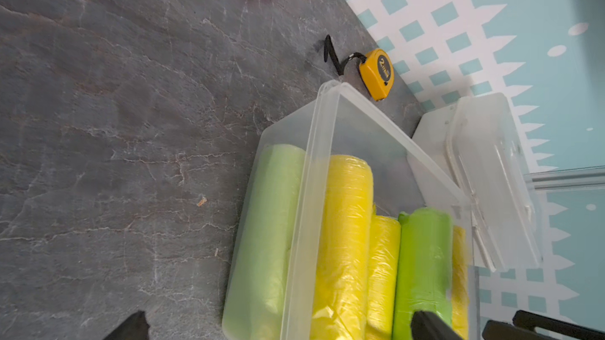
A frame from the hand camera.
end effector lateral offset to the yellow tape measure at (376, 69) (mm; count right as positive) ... +137
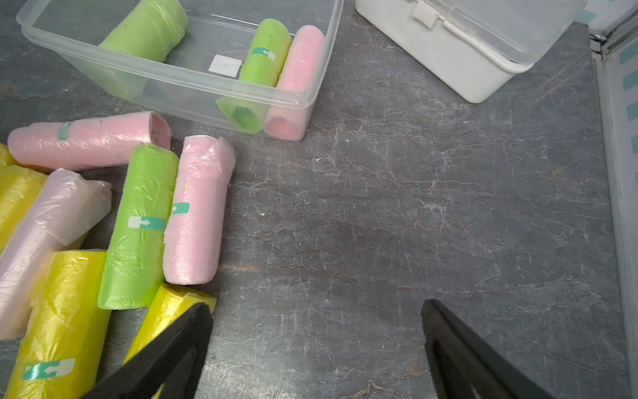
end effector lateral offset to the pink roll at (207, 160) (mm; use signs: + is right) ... -112
